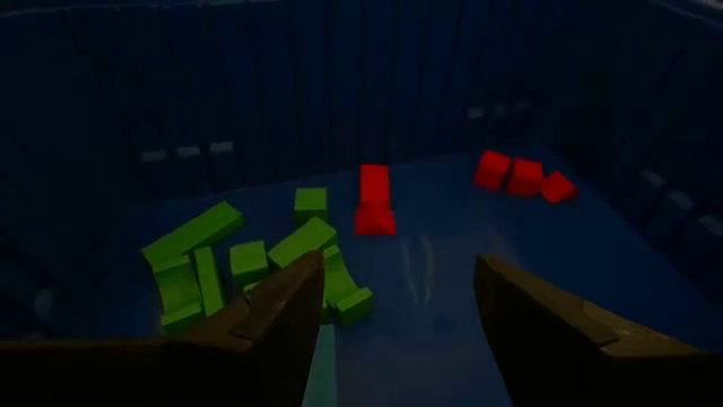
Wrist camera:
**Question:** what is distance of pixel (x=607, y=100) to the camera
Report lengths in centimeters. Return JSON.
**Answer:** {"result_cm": 38.5}

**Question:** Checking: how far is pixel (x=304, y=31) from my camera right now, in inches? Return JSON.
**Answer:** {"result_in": 12.3}

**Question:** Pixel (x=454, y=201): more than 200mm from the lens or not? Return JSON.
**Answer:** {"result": true}

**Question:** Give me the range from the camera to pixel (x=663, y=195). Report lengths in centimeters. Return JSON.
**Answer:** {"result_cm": 34.5}

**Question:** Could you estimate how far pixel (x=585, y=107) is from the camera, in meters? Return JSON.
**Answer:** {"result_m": 0.413}

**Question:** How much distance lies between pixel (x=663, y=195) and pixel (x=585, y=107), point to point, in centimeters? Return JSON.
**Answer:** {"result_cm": 12.6}

